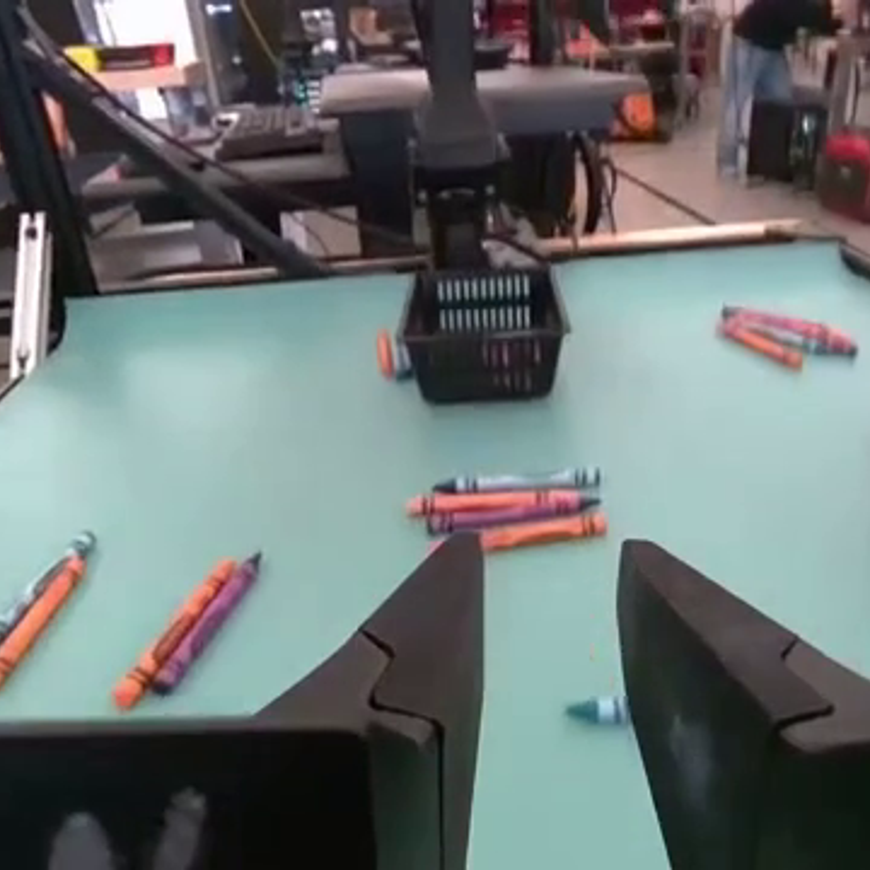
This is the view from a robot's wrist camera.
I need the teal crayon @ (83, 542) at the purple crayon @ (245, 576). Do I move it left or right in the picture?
right
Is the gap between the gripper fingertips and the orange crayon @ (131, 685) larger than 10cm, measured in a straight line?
Yes.
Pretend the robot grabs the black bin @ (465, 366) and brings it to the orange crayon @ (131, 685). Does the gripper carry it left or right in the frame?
left
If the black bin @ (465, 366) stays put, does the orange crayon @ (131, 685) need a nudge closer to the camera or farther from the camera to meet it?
farther
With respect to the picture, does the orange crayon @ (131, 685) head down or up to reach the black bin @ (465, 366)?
up
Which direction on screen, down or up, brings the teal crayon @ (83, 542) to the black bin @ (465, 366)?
up
